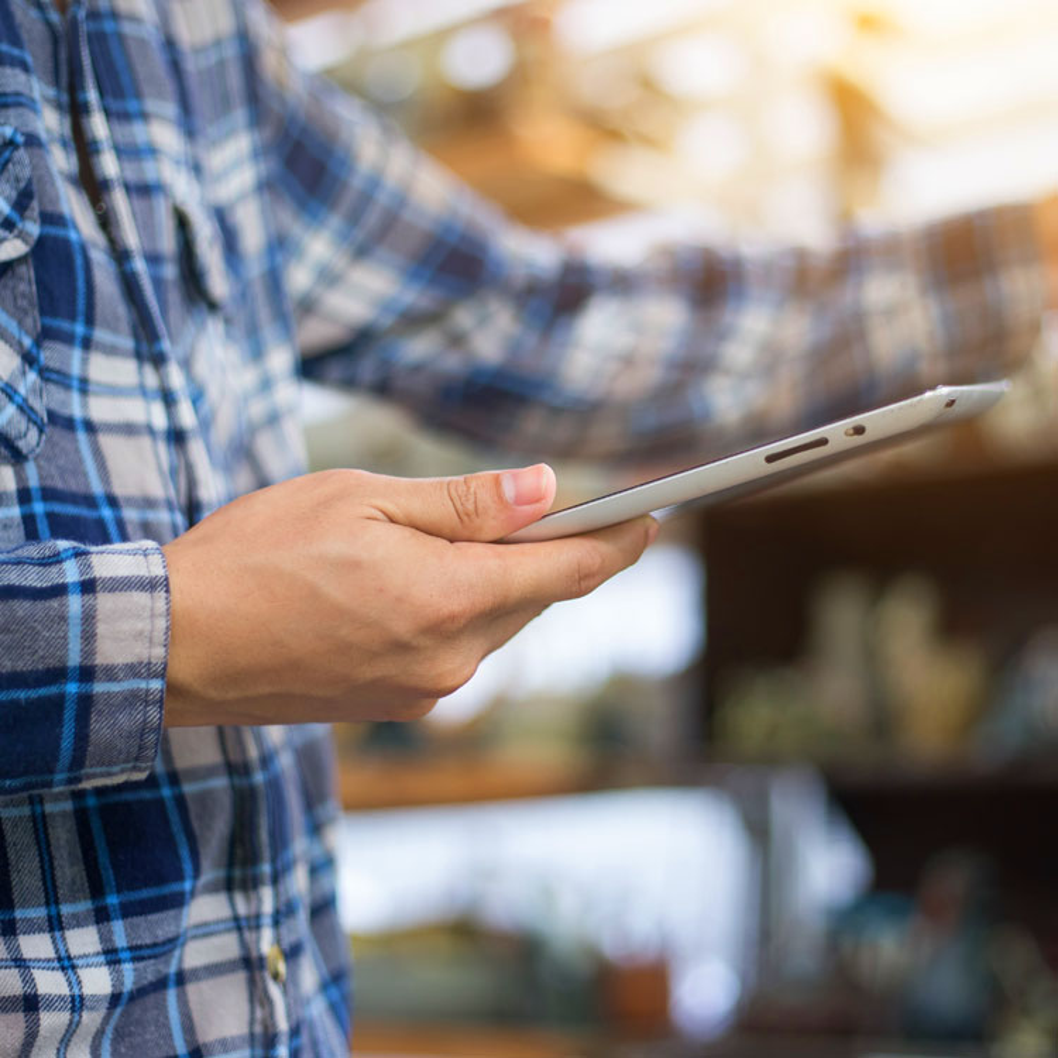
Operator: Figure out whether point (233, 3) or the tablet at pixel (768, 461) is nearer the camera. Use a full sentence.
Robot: Between point (233, 3) and the tablet at pixel (768, 461), the nearer to the camera turns out to be the tablet at pixel (768, 461).
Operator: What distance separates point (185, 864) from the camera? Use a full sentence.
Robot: Point (185, 864) has a depth from the camera of 67.3 cm.
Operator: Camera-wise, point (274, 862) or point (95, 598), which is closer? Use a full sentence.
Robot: The nearer to the camera, of point (274, 862) and point (95, 598), is point (95, 598).
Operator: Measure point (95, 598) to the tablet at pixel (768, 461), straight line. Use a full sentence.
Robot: The segment joining point (95, 598) and the tablet at pixel (768, 461) has a length of 22.4 cm.
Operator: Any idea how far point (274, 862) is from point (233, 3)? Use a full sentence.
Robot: The Euclidean distance from point (274, 862) to point (233, 3) measures 36.8 cm.
